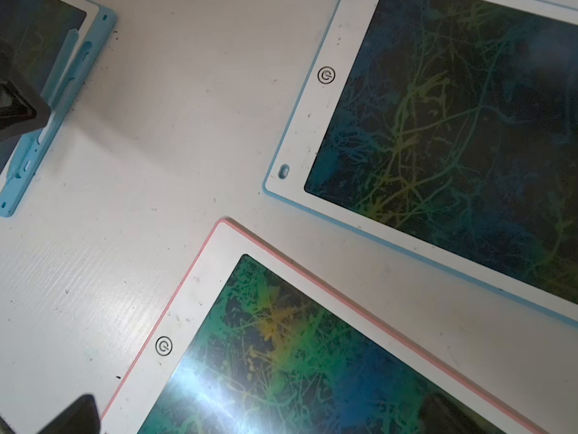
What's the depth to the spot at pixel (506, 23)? ~10.0 inches.
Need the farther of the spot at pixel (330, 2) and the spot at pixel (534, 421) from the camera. The spot at pixel (330, 2).
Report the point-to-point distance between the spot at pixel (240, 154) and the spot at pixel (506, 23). ~8.0 inches.
